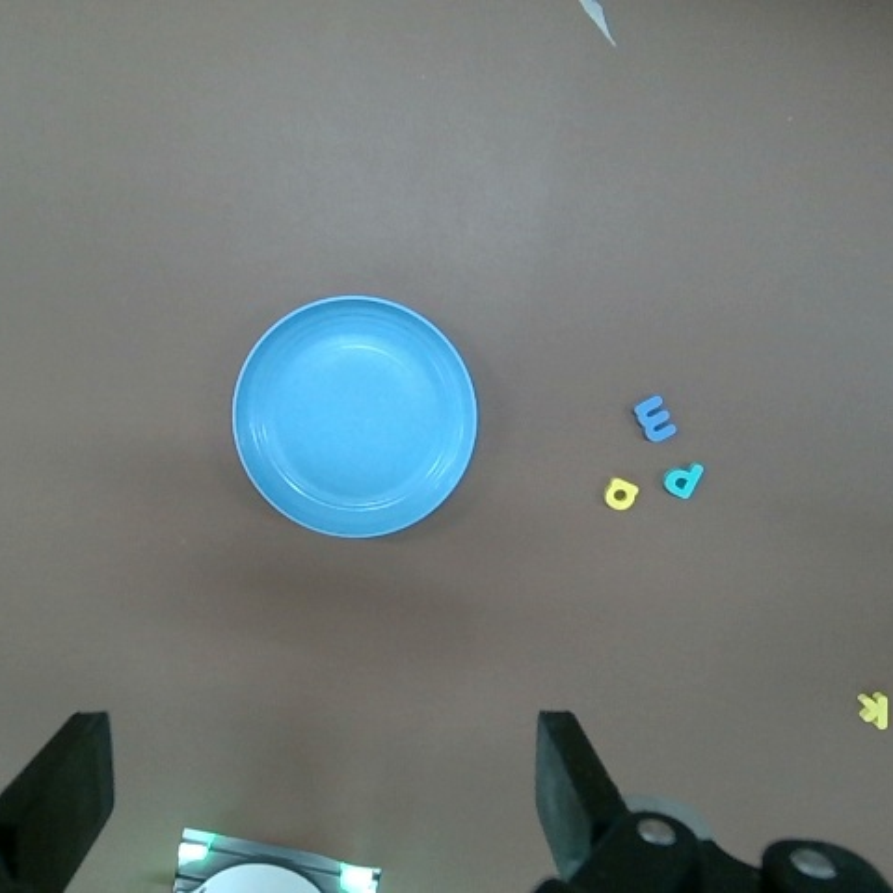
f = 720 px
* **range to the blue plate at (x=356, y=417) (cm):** 60.0
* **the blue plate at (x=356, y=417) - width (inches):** 7.8
